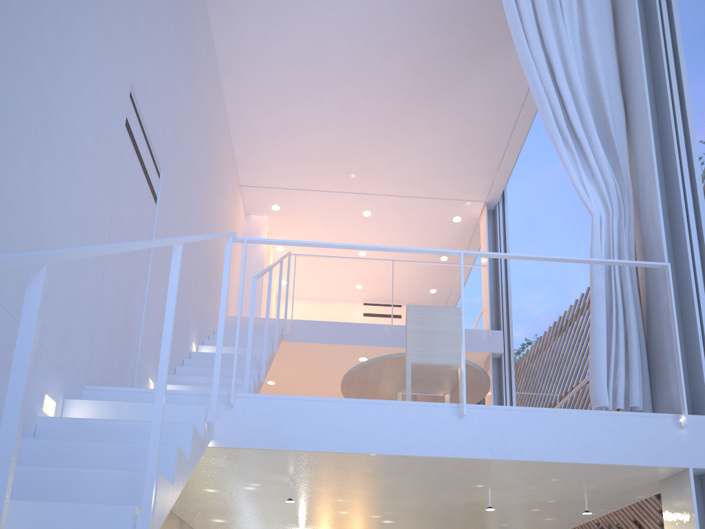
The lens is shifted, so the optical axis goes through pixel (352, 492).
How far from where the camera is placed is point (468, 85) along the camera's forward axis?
10.4ft

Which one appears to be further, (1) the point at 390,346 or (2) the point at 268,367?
(1) the point at 390,346

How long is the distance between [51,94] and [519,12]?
182cm

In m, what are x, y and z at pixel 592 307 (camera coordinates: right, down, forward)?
(0.79, -0.61, 1.87)

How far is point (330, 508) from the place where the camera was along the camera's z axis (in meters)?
2.34

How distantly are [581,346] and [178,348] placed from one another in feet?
14.9

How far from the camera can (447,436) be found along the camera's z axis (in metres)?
1.62

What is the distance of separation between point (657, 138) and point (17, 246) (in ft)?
6.87

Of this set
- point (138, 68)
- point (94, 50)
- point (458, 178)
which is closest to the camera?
point (94, 50)

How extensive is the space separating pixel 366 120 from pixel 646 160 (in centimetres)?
207

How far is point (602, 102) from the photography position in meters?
2.08

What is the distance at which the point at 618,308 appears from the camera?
6.15 feet

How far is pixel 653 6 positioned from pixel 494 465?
6.18 feet

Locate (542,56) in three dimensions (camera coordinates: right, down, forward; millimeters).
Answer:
(708, -1619, 2107)

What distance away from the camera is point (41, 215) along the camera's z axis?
133 cm

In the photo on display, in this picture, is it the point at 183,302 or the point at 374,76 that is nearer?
the point at 183,302

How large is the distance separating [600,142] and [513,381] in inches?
70.1

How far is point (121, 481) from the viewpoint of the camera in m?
1.09

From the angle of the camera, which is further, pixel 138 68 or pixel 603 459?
pixel 138 68

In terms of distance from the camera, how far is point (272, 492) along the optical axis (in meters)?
2.09

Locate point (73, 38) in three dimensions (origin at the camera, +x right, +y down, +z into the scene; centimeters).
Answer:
(-71, -116, 145)

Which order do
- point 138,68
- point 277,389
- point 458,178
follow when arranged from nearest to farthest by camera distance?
point 138,68
point 458,178
point 277,389

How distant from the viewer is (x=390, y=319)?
5.26 metres
